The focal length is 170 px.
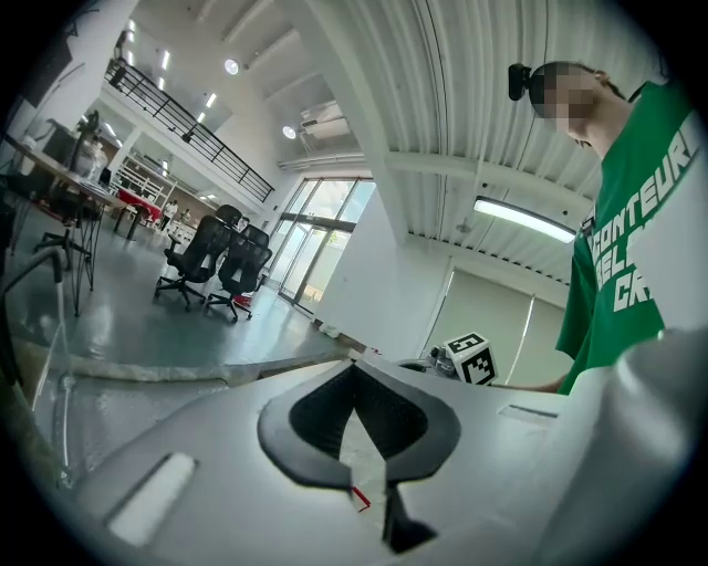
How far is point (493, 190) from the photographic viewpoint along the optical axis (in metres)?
1.433

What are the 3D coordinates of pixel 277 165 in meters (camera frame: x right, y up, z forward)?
(-3.201, 4.860, 5.874)

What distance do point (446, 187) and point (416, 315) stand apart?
7.166 ft

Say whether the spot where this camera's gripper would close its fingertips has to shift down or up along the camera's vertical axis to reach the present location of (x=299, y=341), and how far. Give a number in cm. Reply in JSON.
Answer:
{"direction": "down", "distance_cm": 82.8}

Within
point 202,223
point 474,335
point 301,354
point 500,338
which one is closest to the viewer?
point 474,335

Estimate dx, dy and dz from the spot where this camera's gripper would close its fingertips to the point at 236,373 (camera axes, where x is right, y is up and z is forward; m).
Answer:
(-0.954, -0.694, 0.983)

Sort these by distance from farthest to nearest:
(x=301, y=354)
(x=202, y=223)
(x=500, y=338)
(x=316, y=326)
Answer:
(x=316, y=326), (x=500, y=338), (x=301, y=354), (x=202, y=223)

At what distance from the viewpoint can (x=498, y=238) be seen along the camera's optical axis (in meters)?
2.114

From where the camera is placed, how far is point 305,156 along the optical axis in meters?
5.493

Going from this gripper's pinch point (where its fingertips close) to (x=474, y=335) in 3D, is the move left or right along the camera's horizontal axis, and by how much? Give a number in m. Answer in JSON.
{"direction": "right", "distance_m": 0.200}

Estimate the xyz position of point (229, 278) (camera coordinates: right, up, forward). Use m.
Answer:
(-1.432, 0.032, 1.686)

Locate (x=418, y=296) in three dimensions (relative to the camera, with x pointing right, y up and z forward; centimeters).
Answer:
(123.7, -30.5, 305.8)

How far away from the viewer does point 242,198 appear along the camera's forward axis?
5259mm

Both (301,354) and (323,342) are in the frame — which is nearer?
(301,354)

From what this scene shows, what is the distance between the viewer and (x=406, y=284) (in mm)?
3202

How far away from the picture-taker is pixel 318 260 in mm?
4676

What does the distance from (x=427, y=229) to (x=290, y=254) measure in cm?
411.2

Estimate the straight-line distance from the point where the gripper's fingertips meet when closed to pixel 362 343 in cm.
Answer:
333.0

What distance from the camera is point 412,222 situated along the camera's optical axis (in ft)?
9.718

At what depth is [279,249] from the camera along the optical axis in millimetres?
5321

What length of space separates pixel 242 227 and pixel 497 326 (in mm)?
4305

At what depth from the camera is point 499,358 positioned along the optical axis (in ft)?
7.691

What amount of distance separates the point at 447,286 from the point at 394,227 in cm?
151.9

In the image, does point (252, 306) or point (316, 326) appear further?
point (316, 326)

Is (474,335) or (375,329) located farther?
(375,329)

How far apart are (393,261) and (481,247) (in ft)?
5.657

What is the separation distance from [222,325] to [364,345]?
2.460m
